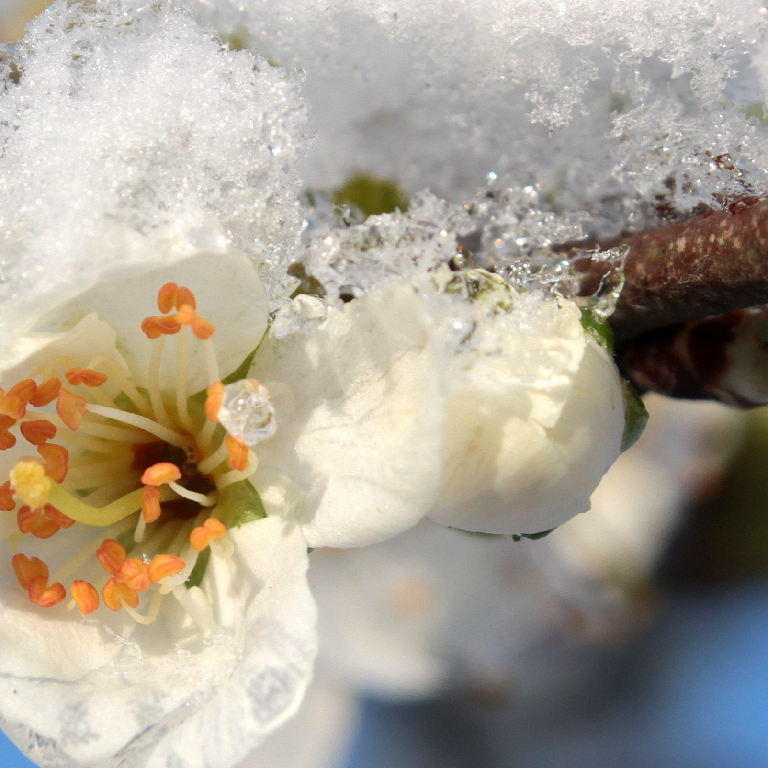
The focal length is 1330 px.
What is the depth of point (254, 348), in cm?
4.6
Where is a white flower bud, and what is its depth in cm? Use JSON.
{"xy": [528, 421], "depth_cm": 4.1}
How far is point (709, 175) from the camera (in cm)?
4.4
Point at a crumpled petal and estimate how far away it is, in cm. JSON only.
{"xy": [171, 683], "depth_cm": 4.5}
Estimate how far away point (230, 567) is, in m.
0.046
